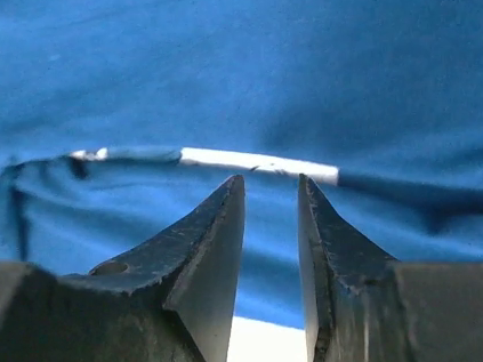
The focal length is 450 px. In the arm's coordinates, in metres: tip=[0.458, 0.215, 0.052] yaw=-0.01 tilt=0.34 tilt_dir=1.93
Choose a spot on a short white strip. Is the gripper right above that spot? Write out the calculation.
Short white strip: at (254, 163)
Spot straight below the gripper: (280, 145)
Offset right in the picture ≈ -0.011 m
Offset up in the picture ≈ -0.010 m
Picture right, in the arm's axes = (cos(yaw), sin(yaw)) = (cos(-0.01), sin(-0.01)) = (1.000, -0.010)
Picture up, in the arm's axes = (-sin(yaw), cos(yaw)) = (0.010, 1.000)
Move = offset right × picture right + offset up × picture up = -0.011 × (1.000, -0.010) + (-0.010) × (0.010, 1.000) = (-0.011, -0.010) m
New position = tip + move = (0.458, 0.215) + (-0.011, -0.010) = (0.447, 0.205) m
Distance to move = √((-0.011)² + (-0.010)²) = 0.015 m
Lined up (within 0.02 m)? 0.015 < 0.02, so yes
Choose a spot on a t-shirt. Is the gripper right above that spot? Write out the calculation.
T-shirt: at (368, 8)
Spot straight below the gripper: (280, 145)
Offset right in the picture ≈ 0.028 m
Offset up in the picture ≈ 0.053 m
Picture right, in the arm's axes = (cos(yaw), sin(yaw)) = (cos(-0.01), sin(-0.01)) = (1.000, -0.010)
Picture up, in the arm's axes = (-sin(yaw), cos(yaw)) = (0.010, 1.000)
Move = offset right × picture right + offset up × picture up = 0.028 × (1.000, -0.010) + 0.053 × (0.010, 1.000) = (0.029, 0.053) m
New position = tip + move = (0.458, 0.215) + (0.029, 0.053) = (0.487, 0.268) m
Distance to move = √(0.029² + 0.053²) = 0.060 m
Lined up (within 0.02 m)? 0.060 ≥ 0.02, so no
